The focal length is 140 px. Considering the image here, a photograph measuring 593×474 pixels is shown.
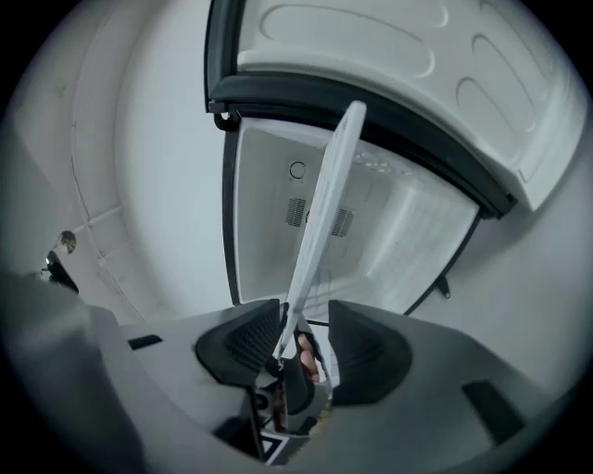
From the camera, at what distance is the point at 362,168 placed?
32.2 cm

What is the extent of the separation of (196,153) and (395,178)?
2.476 ft

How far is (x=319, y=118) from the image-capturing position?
0.395ft

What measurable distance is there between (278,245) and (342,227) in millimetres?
227

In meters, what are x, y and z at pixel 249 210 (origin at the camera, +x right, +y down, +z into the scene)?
(-0.090, -0.041, 0.244)

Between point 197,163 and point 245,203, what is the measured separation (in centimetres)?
53.3

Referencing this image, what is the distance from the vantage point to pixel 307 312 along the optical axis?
1.071ft

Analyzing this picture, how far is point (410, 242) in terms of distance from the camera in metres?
0.342

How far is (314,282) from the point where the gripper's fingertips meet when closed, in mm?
322

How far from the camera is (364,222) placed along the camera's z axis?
405 millimetres

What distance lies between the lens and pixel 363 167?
320 millimetres

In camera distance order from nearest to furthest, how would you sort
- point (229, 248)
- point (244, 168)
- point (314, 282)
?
point (244, 168), point (229, 248), point (314, 282)

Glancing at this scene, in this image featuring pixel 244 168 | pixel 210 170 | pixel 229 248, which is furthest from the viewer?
pixel 210 170

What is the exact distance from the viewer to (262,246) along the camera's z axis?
37.9cm

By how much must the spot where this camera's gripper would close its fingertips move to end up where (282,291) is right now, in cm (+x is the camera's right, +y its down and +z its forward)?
(-3.9, 10.6, 25.6)

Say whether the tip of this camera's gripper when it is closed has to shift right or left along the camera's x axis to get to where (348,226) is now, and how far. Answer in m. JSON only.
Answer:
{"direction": "right", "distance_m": 0.161}

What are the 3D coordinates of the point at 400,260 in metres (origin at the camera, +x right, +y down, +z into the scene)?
(0.308, 0.083, 0.363)

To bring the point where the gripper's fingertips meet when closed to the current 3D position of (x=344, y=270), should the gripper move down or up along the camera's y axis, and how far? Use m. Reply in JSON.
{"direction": "down", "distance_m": 0.082}

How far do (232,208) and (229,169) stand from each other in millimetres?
60

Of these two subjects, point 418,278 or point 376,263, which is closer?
point 418,278

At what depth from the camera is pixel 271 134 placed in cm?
17.5

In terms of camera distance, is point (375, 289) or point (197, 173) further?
point (197, 173)

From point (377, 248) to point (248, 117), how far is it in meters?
0.492

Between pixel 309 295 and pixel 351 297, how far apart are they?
0.434 ft

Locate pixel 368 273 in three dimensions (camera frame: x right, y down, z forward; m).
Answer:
(0.255, 0.149, 0.471)

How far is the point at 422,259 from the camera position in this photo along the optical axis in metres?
0.285

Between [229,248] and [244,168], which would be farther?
[229,248]
